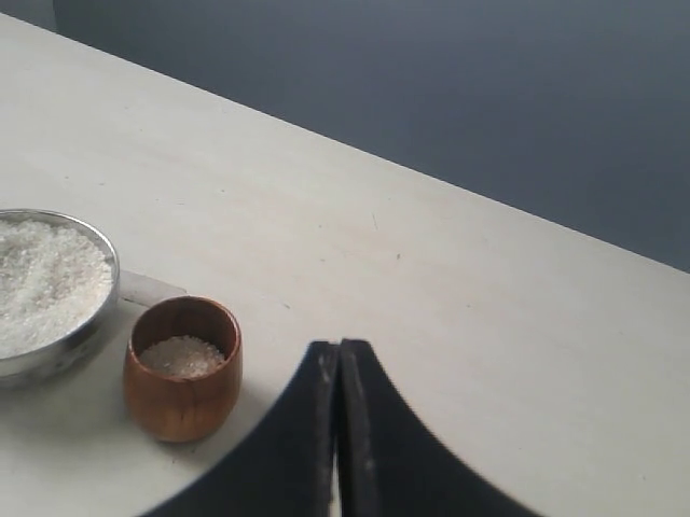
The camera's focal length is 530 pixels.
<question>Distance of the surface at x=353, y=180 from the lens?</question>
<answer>About 25.4 inches.</answer>
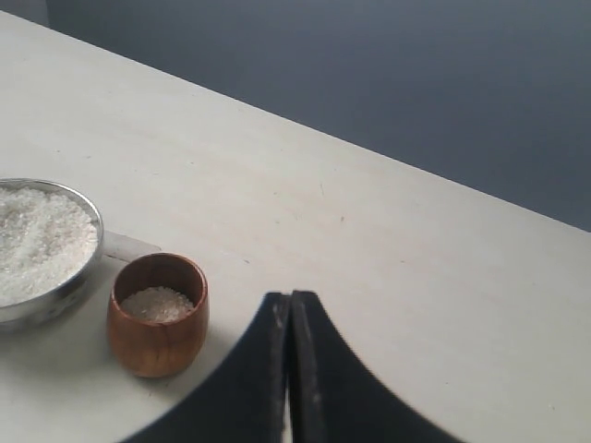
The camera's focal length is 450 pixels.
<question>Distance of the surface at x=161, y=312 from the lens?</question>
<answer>About 13.8 inches.</answer>
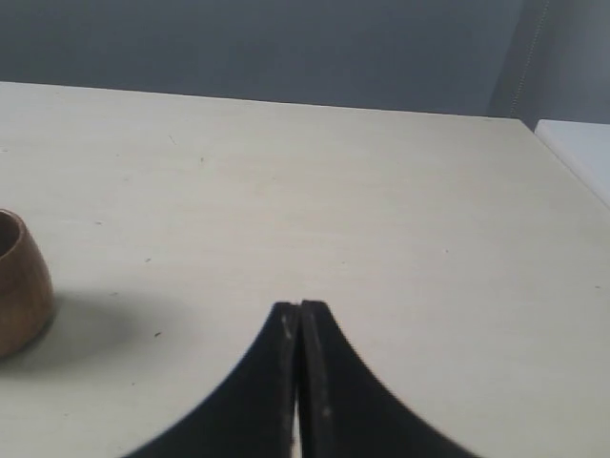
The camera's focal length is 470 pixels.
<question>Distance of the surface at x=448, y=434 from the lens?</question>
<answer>About 11.1 inches.</answer>
